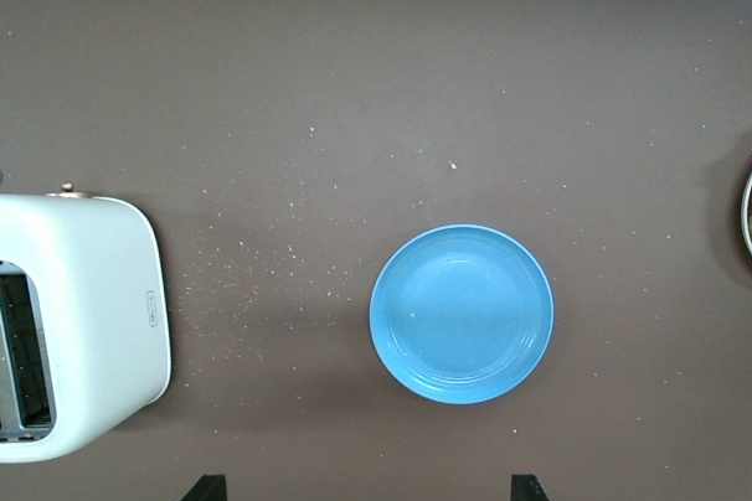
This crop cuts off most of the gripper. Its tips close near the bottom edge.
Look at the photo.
Operator: To get the white toaster straight ahead of the gripper, up or down in its camera view?
Robot: up
Operator: TCP to the blue plate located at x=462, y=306, side/vertical/depth components (centimetres)?
Robot: 7.7 right; 2.5 up; 37.3 forward
Operator: Is the tool tip left of the white toaster? Return a boolean.
Robot: false
Operator: Along the gripper's pointing direction, would the white toaster lie beyond a 56 centimetres advance? Return a boolean.
Robot: false
